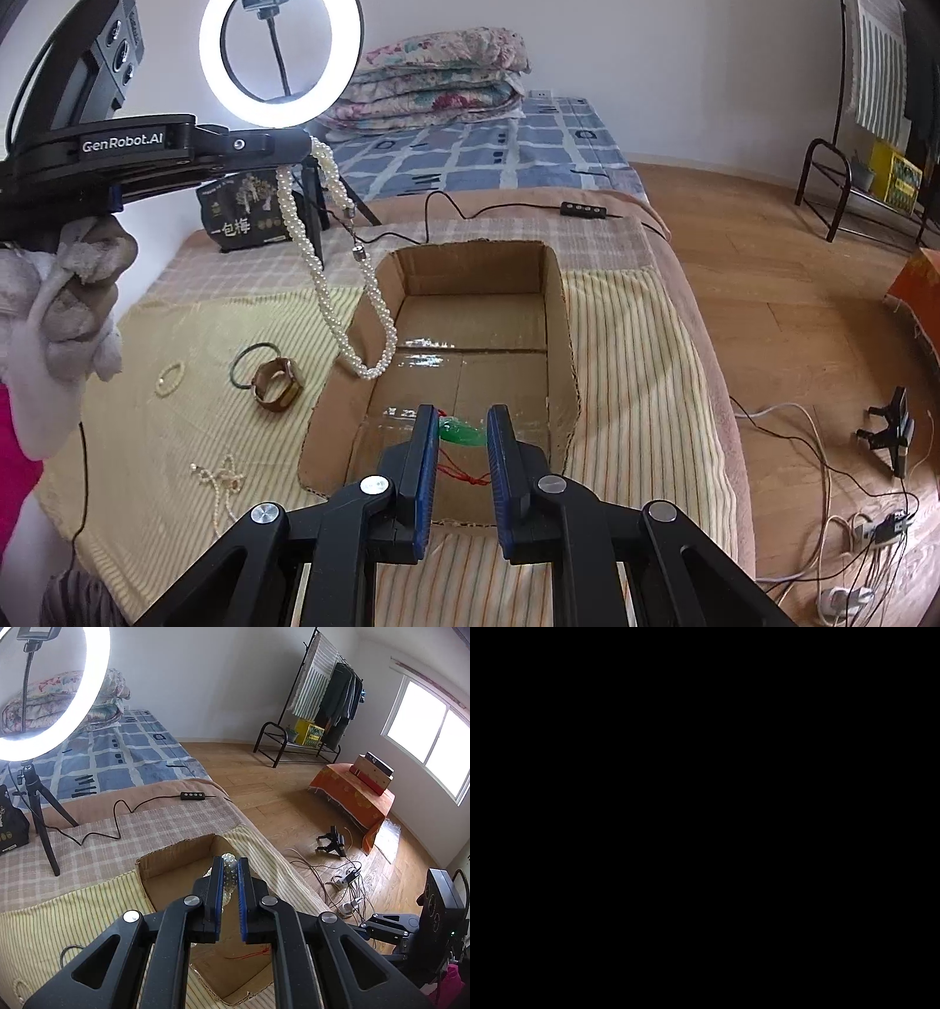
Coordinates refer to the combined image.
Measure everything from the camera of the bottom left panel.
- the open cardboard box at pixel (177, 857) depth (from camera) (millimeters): 329
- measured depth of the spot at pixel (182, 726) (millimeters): 1512
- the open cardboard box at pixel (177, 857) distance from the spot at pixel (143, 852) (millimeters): 83
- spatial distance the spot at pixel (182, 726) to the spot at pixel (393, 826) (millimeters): 2585
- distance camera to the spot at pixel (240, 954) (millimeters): 253
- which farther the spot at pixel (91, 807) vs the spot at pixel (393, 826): spot at pixel (393, 826)
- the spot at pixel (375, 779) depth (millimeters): 1403
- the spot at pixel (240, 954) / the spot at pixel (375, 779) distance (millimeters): 1795
